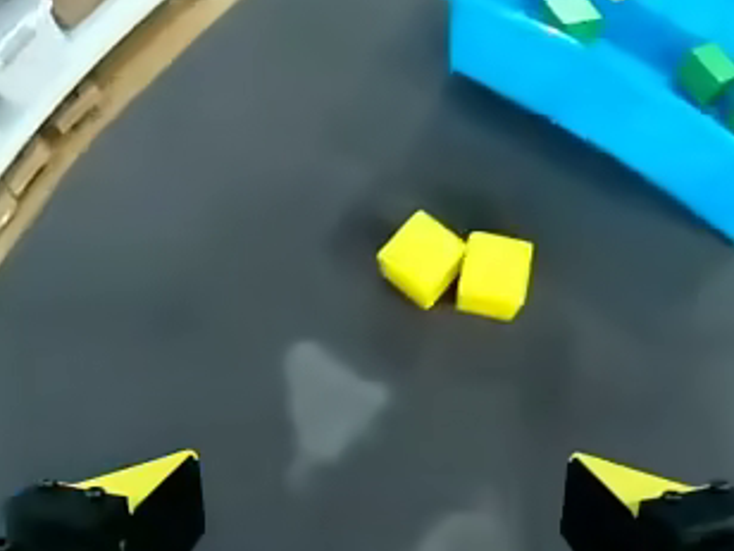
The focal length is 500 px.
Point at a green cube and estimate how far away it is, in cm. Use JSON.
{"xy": [573, 10], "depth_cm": 27.1}
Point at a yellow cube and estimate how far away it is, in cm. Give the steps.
Pixel: (423, 254)
Edges: (396, 286), (450, 232)
Size in the image = √((450 - 396)² + (286 - 232)²) = 76 px
True size ≈ 3.6 cm
Distance from the camera = focal length · true size / size in the image = 500 · 3.6 / 76 = 23.7 cm
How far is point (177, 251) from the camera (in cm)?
27.9
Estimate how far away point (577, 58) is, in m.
0.221
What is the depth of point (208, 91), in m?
0.317
